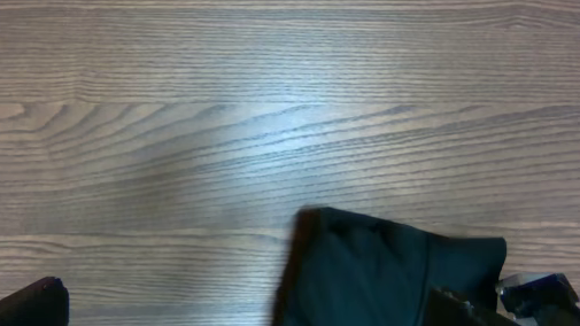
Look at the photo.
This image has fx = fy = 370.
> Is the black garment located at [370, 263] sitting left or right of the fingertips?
right
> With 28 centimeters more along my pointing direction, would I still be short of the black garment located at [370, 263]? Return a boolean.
False
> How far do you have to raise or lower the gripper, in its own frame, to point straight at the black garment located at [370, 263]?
15.6 centimeters down
